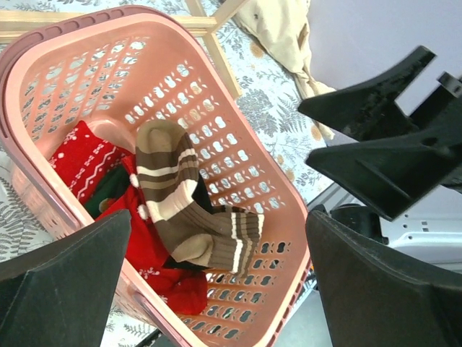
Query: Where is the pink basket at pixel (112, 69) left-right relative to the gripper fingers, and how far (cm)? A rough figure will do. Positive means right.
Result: -11
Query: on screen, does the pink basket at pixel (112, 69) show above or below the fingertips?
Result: above
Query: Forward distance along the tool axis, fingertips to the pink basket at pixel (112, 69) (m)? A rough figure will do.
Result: 0.20
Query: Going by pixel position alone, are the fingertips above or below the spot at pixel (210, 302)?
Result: above
